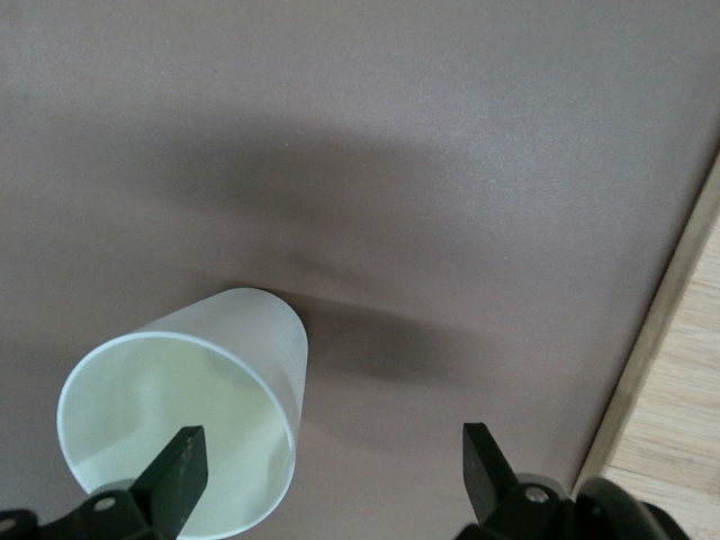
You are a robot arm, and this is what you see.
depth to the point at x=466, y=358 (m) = 0.208
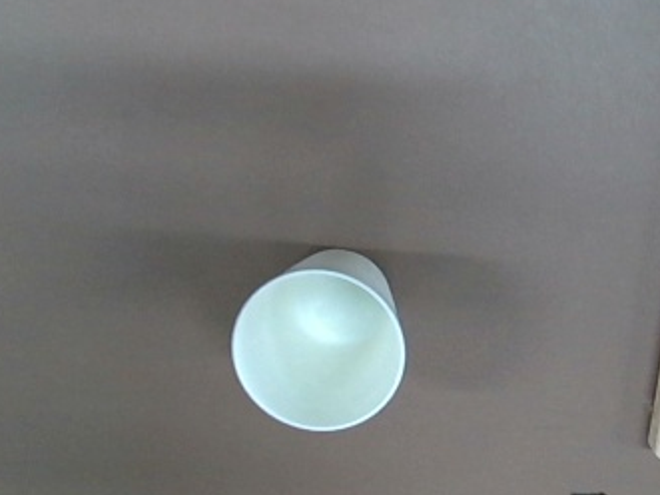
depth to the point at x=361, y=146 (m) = 0.401
